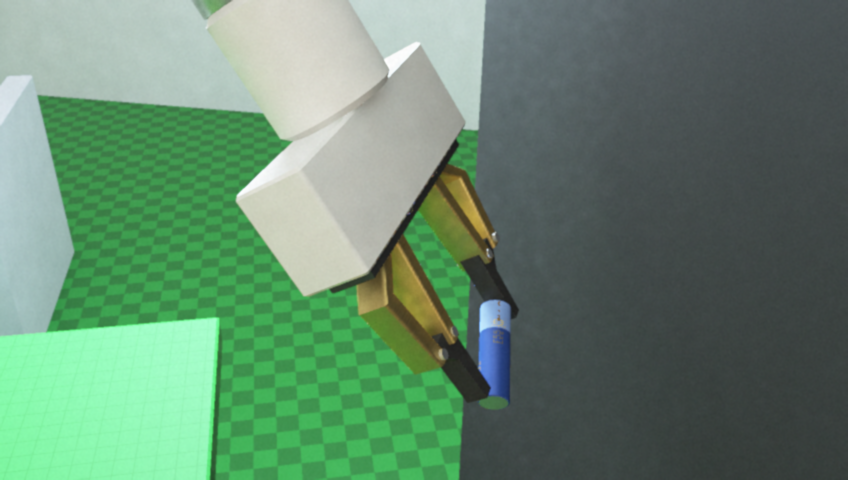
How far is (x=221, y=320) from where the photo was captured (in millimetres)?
2011

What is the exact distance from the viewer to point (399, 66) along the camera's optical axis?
0.36 meters

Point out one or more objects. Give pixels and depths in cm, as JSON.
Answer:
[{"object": "battery", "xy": [495, 352], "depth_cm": 37.3}]

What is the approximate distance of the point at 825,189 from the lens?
237 mm

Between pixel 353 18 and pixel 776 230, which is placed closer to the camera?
pixel 776 230

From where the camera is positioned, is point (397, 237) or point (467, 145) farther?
point (467, 145)

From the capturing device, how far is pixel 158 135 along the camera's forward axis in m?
2.93

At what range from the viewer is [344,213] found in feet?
0.95

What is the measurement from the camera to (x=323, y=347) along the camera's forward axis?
1.93 metres

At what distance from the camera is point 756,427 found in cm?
28.3

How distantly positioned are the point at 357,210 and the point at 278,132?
5.6 centimetres

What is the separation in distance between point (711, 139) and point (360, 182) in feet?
0.42

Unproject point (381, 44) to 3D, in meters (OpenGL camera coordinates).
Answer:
(-0.149, 0.687, -2.906)

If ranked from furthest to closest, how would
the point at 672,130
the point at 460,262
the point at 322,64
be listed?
the point at 460,262 → the point at 672,130 → the point at 322,64

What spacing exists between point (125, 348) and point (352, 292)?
1470 mm

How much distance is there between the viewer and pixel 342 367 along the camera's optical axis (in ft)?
6.13

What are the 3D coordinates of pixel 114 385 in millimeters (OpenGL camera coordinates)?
(-231, -109, -617)

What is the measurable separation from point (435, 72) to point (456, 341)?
12.8 cm
